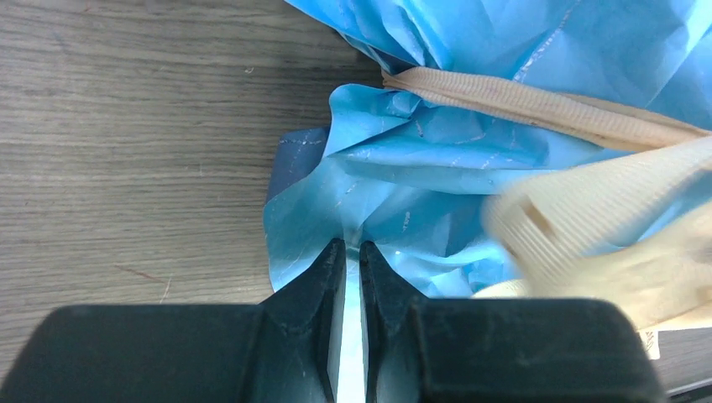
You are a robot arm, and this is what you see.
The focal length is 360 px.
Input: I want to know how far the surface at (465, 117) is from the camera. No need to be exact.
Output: About 13 centimetres
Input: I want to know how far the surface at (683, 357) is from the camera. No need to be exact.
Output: About 33 centimetres
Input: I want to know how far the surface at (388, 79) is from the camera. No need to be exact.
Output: About 12 centimetres
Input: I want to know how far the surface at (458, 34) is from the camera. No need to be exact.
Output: About 12 centimetres
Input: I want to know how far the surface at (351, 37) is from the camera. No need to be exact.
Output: About 11 centimetres
